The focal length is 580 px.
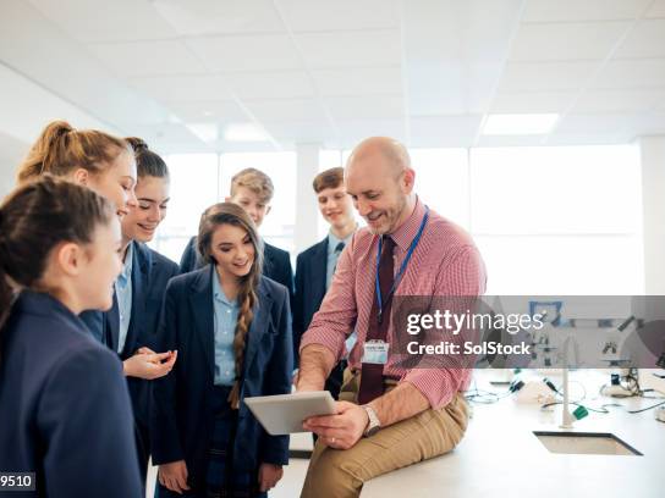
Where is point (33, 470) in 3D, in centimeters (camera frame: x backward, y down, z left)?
(-89, 34, 46)

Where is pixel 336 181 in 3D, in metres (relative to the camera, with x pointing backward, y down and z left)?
(-2.96, -0.35, -0.02)

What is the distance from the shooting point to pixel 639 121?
601cm

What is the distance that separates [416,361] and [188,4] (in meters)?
2.82

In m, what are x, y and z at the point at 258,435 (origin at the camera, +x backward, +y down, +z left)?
(-1.91, 0.61, 0.24)

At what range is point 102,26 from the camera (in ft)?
12.6

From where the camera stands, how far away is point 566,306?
157 inches

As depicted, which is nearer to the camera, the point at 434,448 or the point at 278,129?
the point at 434,448

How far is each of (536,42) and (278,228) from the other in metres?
4.16

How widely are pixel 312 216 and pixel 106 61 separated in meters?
3.11

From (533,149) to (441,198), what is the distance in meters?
1.25

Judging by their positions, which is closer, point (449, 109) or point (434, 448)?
point (434, 448)

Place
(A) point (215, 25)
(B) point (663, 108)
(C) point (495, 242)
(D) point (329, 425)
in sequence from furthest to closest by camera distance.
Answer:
(C) point (495, 242), (B) point (663, 108), (A) point (215, 25), (D) point (329, 425)

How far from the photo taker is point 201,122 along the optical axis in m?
6.02

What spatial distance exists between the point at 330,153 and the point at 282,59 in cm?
305

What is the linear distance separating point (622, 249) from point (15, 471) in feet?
24.0

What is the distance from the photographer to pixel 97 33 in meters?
3.93

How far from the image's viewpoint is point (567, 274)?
7.04 metres

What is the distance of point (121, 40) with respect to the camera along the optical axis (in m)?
4.05

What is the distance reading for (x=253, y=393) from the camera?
1881 mm

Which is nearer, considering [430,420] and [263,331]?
[430,420]

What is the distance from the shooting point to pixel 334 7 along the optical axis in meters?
3.57

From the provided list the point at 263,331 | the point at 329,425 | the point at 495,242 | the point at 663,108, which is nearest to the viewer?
the point at 329,425
